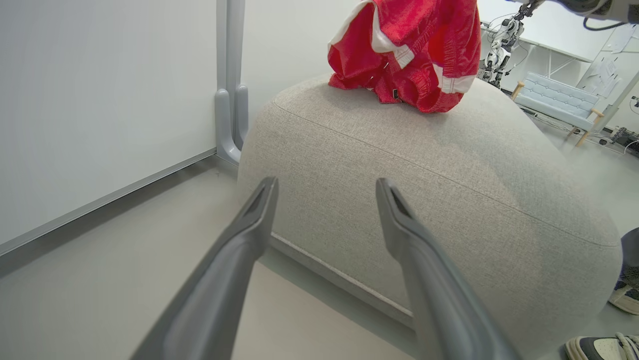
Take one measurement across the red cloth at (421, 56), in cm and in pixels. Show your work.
Actual span ≈ 20.5 cm
Edge pixels: (328, 56), (479, 56)
Span in pixels = 479 - 328 = 151 px
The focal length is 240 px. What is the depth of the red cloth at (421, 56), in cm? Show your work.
Distance from the camera = focal length × actual span / span in pixels = 240 × 20.5 / 151 = 32.6 cm
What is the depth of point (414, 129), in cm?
33.3
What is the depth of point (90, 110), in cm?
36.8
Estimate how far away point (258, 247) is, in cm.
8.4
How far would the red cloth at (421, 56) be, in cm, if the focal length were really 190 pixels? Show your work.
Distance from the camera = focal length × actual span / span in pixels = 190 × 20.5 / 151 = 25.8 cm
